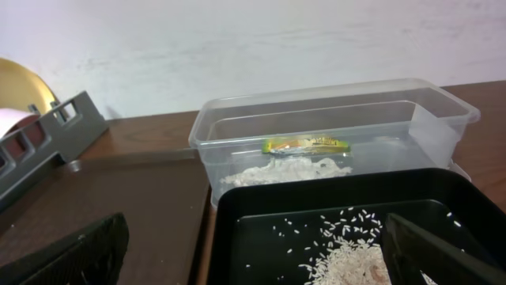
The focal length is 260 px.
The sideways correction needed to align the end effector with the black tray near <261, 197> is 0.5 in to the right.
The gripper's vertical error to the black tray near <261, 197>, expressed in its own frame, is 4.7 in down.
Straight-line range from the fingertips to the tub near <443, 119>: 10.5 in.
